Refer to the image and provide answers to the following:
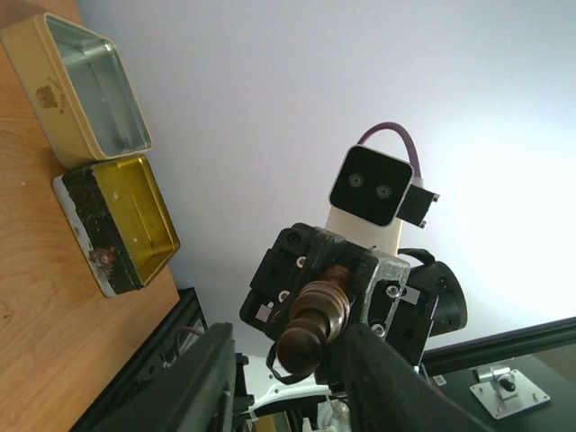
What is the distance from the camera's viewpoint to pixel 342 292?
11.1 cm

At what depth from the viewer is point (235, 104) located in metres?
0.69

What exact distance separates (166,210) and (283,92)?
0.31 meters

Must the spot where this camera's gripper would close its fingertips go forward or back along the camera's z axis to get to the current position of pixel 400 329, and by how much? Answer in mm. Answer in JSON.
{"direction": "forward", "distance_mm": 106}

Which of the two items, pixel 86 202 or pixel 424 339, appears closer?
pixel 424 339

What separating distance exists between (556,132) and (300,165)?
1.690 feet

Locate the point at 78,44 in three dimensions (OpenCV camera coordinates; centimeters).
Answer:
(-31.8, -26.5, 53.5)

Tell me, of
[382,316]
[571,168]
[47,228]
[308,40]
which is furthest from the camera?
[571,168]

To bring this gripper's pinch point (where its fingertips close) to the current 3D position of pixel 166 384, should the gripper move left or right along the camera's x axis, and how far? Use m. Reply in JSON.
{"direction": "left", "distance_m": 0.022}

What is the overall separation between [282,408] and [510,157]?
0.64 m

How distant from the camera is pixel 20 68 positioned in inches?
16.29

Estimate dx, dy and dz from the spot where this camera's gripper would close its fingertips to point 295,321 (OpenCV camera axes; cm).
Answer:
(0.2, -0.6, 0.2)

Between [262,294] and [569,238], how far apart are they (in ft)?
2.65

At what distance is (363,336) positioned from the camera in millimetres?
81

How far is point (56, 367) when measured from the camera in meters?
0.35

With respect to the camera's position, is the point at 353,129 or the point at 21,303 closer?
the point at 21,303

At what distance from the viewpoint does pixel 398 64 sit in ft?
2.19

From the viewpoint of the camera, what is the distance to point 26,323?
13.17 inches

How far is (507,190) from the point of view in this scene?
71.5 centimetres

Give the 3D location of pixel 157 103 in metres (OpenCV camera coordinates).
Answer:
(-0.249, -0.221, 0.685)

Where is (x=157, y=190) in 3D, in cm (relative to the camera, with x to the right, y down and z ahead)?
(-21.6, -4.5, 59.6)

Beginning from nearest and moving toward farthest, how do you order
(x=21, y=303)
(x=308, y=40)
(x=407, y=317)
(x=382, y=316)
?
(x=382, y=316) < (x=407, y=317) < (x=21, y=303) < (x=308, y=40)

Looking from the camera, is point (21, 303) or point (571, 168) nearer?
point (21, 303)

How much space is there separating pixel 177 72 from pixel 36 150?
344 mm

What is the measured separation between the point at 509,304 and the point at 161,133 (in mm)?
824

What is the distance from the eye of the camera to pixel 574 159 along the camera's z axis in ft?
2.31

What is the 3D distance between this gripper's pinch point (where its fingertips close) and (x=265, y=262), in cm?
12.6
